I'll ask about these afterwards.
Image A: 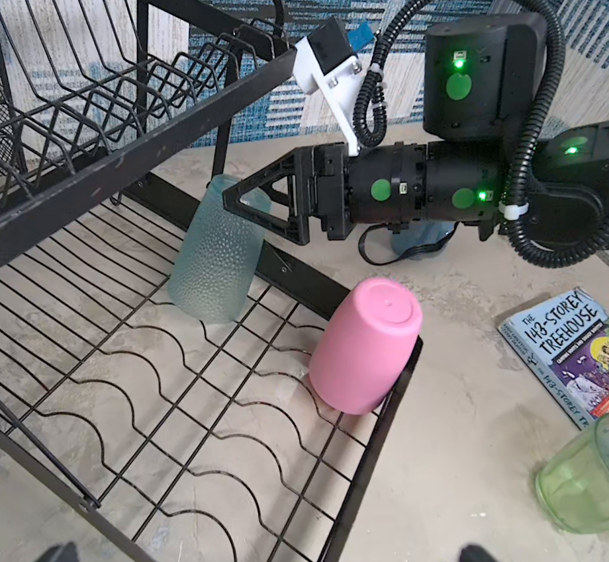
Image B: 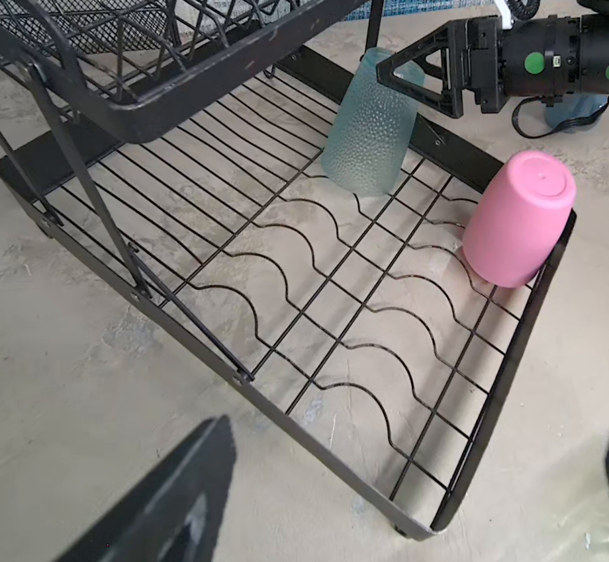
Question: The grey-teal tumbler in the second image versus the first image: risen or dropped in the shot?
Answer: Risen

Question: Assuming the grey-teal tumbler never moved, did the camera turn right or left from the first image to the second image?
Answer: Left

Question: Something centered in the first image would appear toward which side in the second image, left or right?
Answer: Right

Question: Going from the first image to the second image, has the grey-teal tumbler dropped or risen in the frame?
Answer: Risen

